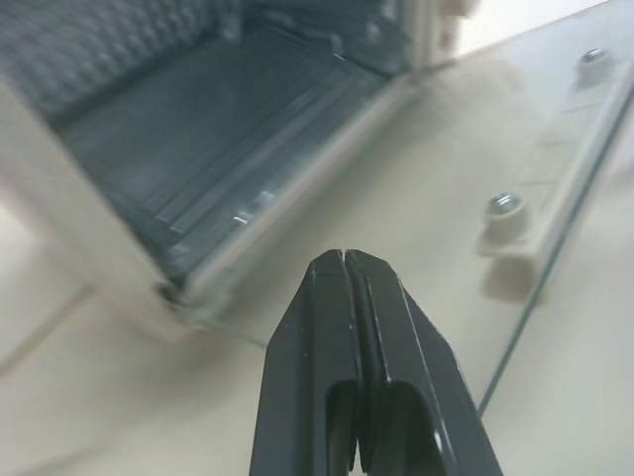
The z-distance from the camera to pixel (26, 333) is 25.7cm.
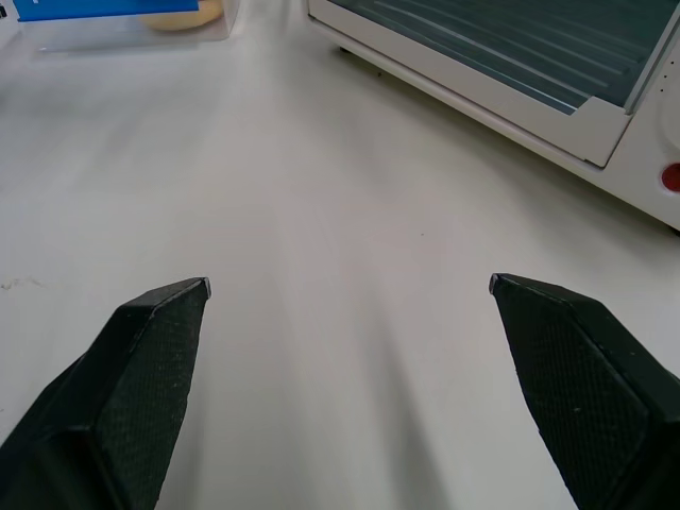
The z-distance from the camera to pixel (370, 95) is 30.8cm.
